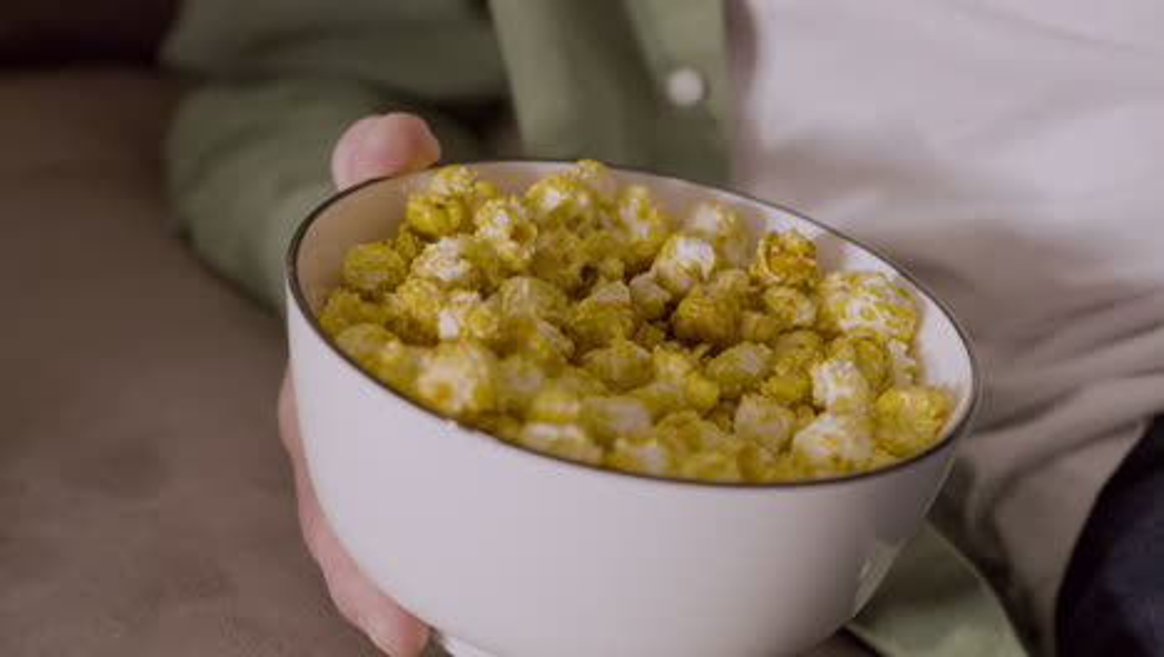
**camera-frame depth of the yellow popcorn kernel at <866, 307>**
I'd say 38.0 cm.

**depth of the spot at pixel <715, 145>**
I'd say 52.8 cm.

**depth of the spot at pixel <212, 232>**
I'd say 54.0 cm.

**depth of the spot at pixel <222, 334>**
I'd say 51.0 cm.

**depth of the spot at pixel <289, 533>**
I'd say 42.8 cm.

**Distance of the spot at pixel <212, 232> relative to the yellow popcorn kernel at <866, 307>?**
They're about 24.8 cm apart.

